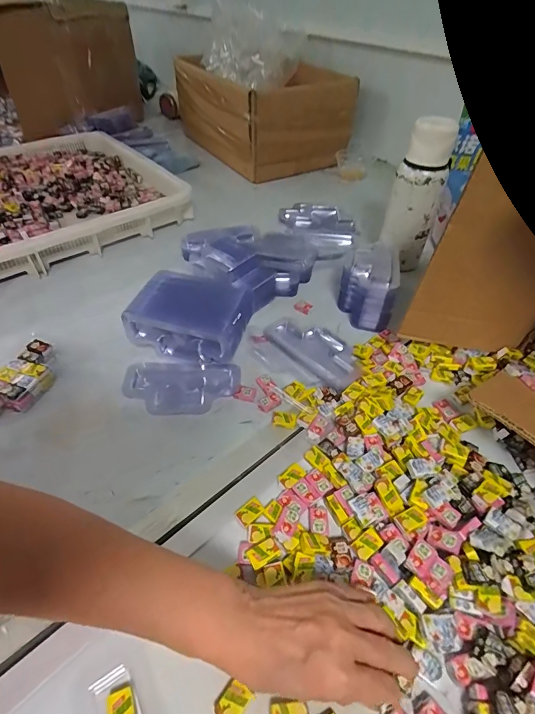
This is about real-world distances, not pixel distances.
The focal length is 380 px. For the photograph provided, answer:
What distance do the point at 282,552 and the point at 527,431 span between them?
0.834 feet

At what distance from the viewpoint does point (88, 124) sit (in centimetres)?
91.4

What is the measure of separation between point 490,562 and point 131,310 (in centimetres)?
44.5

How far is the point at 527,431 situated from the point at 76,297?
2.082 ft

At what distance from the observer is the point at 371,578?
32.1 cm

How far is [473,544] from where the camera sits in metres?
0.321

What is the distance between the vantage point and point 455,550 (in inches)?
12.80

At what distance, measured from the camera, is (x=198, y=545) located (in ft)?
1.127

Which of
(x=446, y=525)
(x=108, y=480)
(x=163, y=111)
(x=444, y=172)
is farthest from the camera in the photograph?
(x=163, y=111)

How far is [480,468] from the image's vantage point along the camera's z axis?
384mm

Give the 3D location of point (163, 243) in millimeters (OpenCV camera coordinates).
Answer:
(-206, -225, 747)

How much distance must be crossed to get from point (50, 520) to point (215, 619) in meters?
0.127

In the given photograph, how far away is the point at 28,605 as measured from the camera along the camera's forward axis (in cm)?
23.4

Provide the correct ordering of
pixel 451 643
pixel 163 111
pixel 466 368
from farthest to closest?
pixel 163 111, pixel 466 368, pixel 451 643

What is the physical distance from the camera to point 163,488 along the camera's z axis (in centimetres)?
38.4

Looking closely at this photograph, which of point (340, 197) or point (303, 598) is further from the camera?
point (340, 197)

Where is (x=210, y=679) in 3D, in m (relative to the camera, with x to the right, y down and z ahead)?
(-0.042, 0.237, 0.278)

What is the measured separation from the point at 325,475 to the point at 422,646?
0.495 ft

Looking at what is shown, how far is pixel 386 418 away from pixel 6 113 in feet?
4.390

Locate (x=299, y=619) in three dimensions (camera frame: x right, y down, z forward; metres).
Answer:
(0.021, 0.175, 0.252)

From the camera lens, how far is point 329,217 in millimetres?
747

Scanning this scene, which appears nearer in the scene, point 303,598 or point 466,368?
point 303,598

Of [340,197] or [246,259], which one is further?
[340,197]
